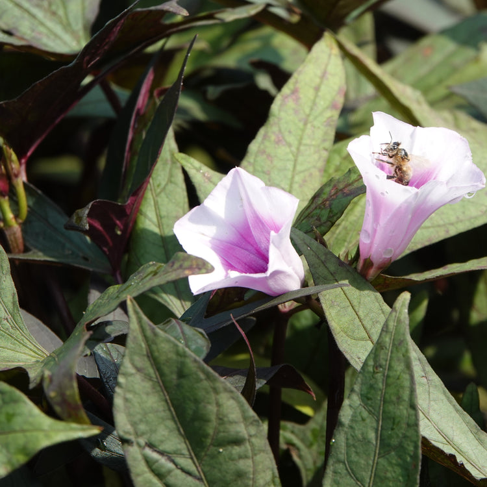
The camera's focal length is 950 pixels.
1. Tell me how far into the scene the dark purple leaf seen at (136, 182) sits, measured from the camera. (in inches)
12 in.
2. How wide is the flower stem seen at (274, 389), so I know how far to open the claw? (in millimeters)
About 3 mm, judging by the image.
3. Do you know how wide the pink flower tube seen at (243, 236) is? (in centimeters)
4 cm or so.
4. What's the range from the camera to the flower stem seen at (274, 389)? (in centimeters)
30 cm.
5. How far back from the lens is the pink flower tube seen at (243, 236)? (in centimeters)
Around 27 cm.
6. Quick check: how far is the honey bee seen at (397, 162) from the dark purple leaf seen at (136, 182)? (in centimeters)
It's about 9 cm.
